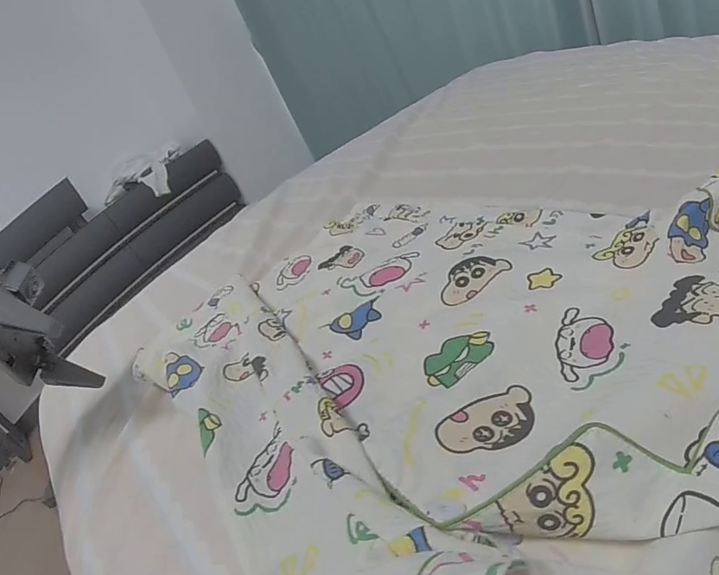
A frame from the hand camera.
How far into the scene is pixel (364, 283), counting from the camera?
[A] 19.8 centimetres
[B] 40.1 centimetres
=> [B] 40.1 centimetres
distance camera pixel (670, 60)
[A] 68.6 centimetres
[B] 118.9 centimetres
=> [A] 68.6 centimetres
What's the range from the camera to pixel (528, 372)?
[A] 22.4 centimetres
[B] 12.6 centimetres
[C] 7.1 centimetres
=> [A] 22.4 centimetres
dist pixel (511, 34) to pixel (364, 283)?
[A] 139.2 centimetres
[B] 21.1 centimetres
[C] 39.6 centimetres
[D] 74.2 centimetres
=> [A] 139.2 centimetres
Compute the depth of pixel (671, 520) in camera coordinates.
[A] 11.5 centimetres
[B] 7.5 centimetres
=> [A] 11.5 centimetres
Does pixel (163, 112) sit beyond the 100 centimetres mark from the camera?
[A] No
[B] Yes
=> [B] Yes
